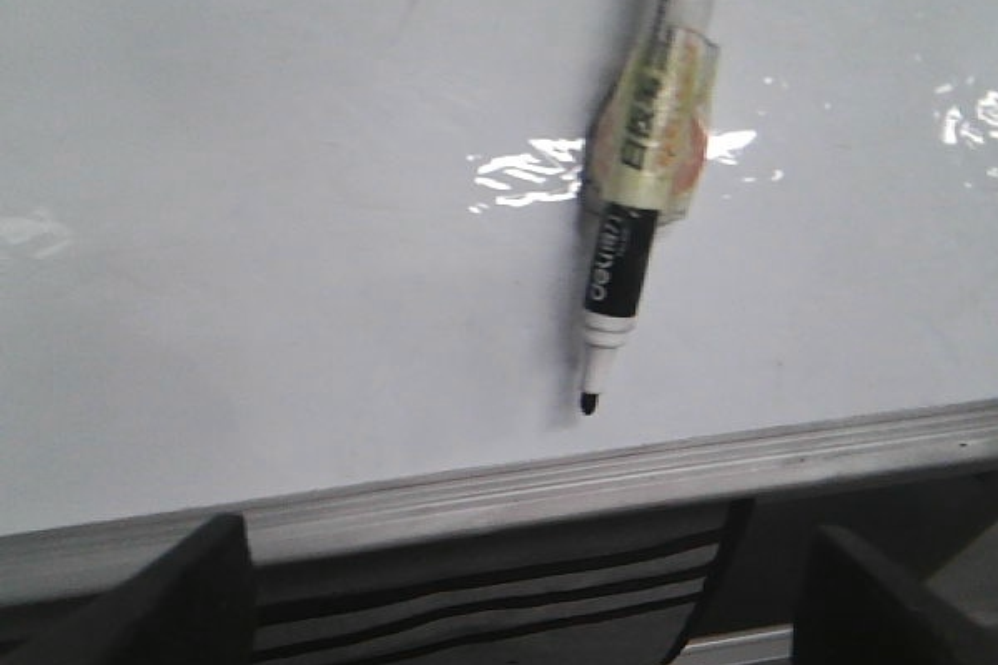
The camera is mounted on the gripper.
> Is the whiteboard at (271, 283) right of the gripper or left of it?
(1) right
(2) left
(2)
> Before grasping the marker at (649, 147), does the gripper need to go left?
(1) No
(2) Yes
(1)
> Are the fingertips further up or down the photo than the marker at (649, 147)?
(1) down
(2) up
(1)
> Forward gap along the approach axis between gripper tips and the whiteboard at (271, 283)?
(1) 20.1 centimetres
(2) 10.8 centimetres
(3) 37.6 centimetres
(2)
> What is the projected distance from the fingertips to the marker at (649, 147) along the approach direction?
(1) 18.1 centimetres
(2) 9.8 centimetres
(2)
